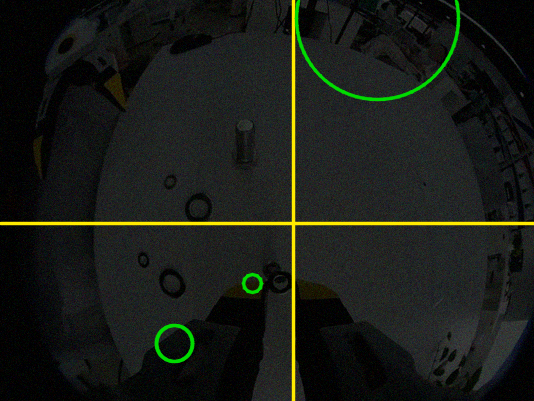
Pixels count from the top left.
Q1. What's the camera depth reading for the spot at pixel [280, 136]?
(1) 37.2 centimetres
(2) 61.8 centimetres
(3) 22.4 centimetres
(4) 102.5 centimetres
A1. 3

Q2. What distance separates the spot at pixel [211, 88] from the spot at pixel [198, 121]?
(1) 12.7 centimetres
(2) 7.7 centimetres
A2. 2

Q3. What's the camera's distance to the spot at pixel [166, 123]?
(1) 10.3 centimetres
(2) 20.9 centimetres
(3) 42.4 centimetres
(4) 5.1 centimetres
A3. 2

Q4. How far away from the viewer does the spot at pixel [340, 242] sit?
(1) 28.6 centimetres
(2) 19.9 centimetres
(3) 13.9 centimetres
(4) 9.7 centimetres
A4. 2

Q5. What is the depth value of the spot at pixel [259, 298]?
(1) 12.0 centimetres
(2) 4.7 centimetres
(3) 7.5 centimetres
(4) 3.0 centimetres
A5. 3

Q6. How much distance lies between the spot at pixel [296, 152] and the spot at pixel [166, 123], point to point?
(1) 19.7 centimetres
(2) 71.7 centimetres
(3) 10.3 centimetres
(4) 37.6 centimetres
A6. 1

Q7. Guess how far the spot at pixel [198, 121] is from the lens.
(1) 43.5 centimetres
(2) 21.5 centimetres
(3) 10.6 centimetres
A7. 2

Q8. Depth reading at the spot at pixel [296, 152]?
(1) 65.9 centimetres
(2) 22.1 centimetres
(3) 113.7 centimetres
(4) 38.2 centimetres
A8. 2

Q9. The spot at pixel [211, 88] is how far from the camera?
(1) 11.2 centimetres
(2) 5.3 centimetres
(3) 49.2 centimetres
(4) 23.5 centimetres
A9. 4

